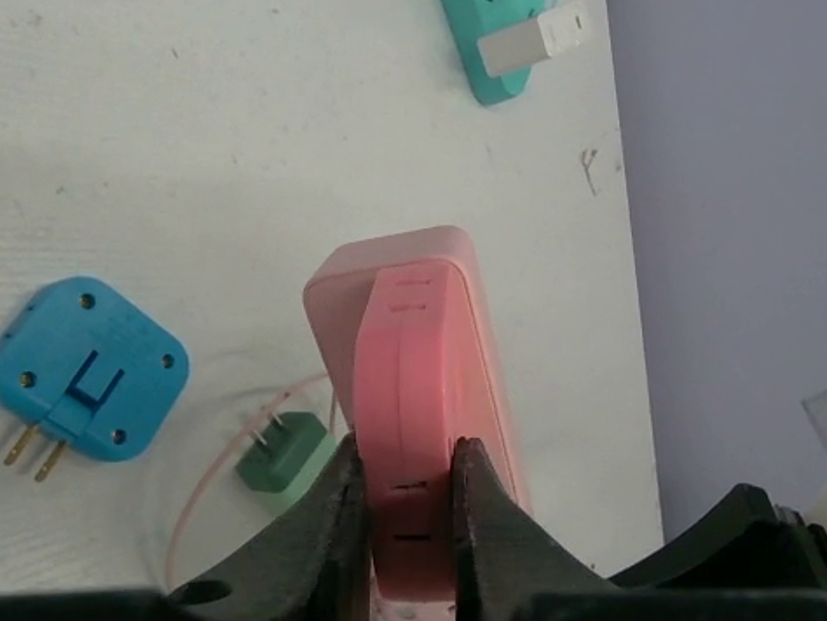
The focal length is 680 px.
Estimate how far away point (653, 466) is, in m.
0.73
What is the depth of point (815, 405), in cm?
21.1
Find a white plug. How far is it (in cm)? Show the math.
Position in the image: (557, 30)
Edges: (484, 60), (588, 19)
Span in the image = √((588 − 484)² + (60 − 19)²) = 112 px
Actual span ≈ 7.5 cm
Distance from the camera = focal length × actual span ÷ span in the image = 680 × 7.5 ÷ 112 = 45.5 cm
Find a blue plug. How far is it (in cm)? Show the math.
Position in the image: (84, 365)
Edges: (5, 331), (146, 445)
Span in the image = √((146 − 5)² + (445 − 331)²) = 181 px
Actual span ≈ 6.6 cm
Distance from the camera = focal length × actual span ÷ span in the image = 680 × 6.6 ÷ 181 = 24.8 cm
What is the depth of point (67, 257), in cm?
26.7
